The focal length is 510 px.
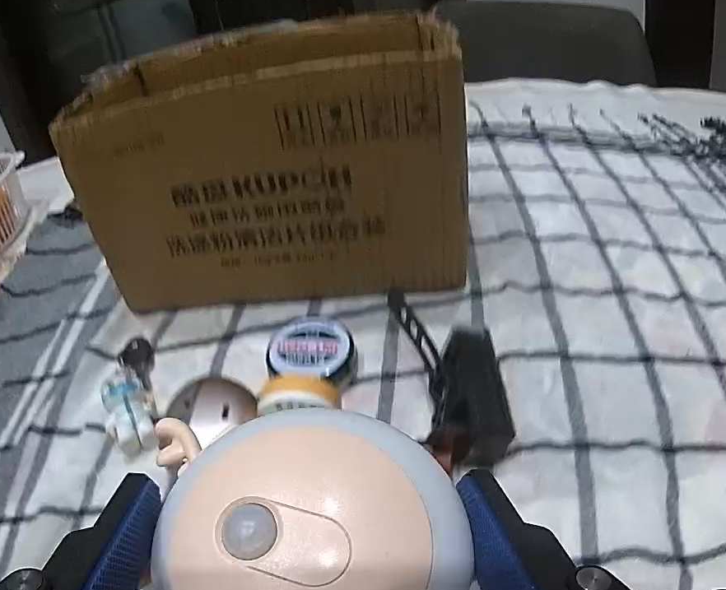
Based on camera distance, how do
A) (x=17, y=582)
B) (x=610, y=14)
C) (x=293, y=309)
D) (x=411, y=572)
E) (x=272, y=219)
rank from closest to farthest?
(x=17, y=582) < (x=411, y=572) < (x=272, y=219) < (x=293, y=309) < (x=610, y=14)

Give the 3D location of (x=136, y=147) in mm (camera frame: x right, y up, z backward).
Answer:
(-119, 82, -246)

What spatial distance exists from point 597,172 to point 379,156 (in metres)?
0.279

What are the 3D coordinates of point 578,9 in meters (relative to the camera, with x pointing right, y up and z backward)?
(0.345, 0.449, -0.652)

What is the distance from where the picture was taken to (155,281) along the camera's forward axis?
0.312 m

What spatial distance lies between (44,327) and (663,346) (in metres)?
0.435

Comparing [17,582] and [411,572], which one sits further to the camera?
[411,572]

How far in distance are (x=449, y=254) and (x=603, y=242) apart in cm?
13.9

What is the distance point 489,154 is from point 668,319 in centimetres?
24.9

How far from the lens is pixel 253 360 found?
0.953ft

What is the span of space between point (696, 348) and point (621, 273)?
7.7cm

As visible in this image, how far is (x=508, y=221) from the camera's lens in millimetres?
373

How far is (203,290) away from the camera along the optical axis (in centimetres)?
31.7

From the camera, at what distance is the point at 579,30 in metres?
0.652

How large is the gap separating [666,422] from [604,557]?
85 millimetres

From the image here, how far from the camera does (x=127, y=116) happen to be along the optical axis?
0.233 meters

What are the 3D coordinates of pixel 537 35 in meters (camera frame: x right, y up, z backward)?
(0.266, 0.388, -0.657)

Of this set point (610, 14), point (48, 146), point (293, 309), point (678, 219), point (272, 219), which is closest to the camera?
point (272, 219)

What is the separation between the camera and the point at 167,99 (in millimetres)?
228

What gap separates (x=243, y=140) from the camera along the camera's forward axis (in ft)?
0.805

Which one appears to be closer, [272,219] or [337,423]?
[337,423]

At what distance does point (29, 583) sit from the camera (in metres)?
0.061

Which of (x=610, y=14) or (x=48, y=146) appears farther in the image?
(x=48, y=146)
